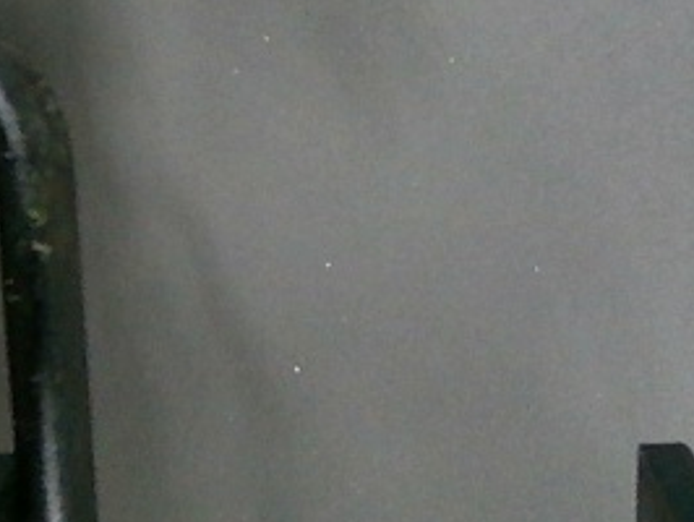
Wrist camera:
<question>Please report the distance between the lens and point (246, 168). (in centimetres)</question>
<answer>Somewhere near 28.4 centimetres.</answer>
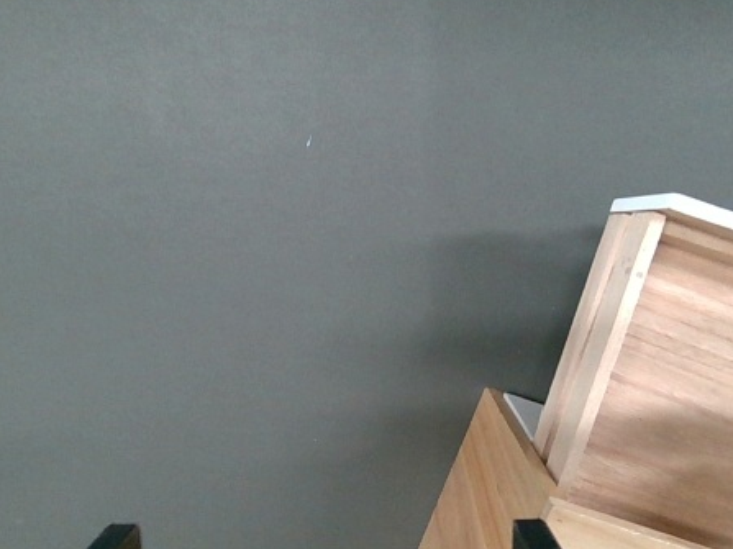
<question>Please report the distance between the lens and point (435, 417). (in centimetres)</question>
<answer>Somewhere near 54.9 centimetres.</answer>
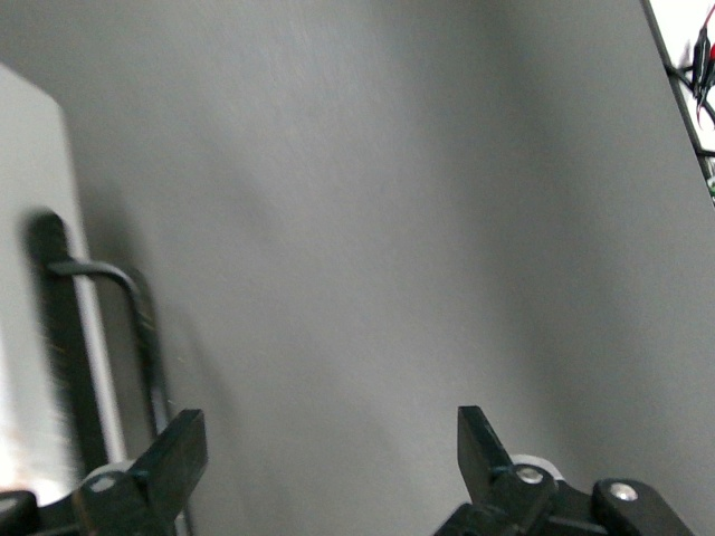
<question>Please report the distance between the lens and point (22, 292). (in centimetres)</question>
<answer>Somewhere near 15.7 centimetres.</answer>
